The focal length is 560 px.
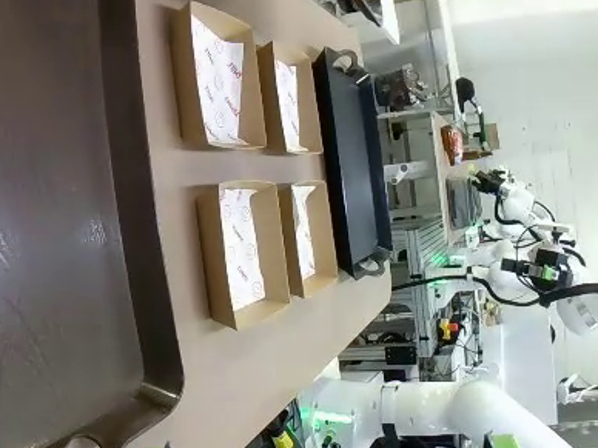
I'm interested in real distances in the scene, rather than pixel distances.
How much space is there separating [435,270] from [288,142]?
6.258 feet

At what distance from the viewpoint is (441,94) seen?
3.344 m

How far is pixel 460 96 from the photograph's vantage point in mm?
3381

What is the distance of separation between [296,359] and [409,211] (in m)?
2.141

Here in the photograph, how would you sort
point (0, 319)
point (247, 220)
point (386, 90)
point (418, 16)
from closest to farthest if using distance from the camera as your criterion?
1. point (0, 319)
2. point (247, 220)
3. point (386, 90)
4. point (418, 16)

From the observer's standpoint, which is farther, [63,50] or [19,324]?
[63,50]

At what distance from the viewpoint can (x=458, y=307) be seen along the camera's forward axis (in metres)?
2.643

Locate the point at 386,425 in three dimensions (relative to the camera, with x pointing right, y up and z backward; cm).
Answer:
(17.4, -40.3, -105.8)

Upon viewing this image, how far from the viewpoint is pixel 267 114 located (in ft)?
2.339

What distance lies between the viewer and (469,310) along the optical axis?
2.688 meters

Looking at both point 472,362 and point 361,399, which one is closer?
point 361,399

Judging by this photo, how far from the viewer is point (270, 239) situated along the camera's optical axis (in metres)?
0.659

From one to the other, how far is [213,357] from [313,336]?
26.0cm

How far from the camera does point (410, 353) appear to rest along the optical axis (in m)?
2.474

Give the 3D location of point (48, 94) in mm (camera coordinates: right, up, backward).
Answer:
(-179, 95, -367)

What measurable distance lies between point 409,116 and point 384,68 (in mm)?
598

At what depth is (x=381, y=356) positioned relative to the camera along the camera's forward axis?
254.3cm

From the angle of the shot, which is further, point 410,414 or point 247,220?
point 410,414

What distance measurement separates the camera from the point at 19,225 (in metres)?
0.333

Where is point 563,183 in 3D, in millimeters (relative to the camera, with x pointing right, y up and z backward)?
(2131, 357, -4176)

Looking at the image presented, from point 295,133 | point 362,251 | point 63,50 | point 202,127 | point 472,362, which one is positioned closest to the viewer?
point 63,50

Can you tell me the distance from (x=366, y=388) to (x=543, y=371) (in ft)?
5.249

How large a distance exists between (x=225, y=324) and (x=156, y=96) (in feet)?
0.741
